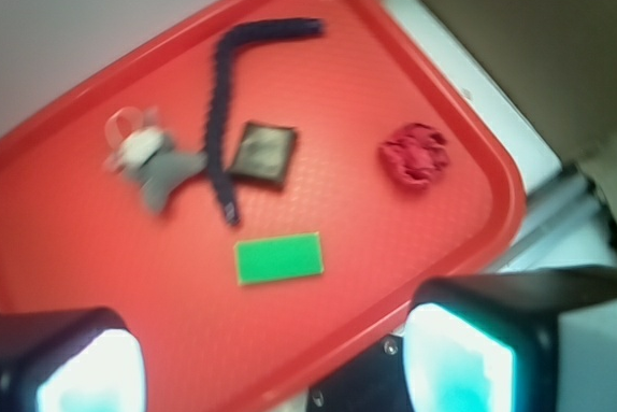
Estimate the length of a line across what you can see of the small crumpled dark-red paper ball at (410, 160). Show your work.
True size: about 4.5 cm
Edge pixels: (393, 178), (439, 132)
Apparent size = sqrt((439 - 393)^2 + (178 - 132)^2) = 65 px
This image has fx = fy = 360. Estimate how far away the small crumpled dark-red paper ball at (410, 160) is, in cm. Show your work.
Distance = focal length * true size / apparent size = 360 * 4.5 / 65 = 24.9 cm
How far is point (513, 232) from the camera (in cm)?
25.0
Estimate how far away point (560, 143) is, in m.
0.271
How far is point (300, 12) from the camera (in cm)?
31.3
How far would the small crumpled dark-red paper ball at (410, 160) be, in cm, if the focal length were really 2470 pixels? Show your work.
Distance = focal length * true size / apparent size = 2470 * 4.5 / 65 = 171.0 cm
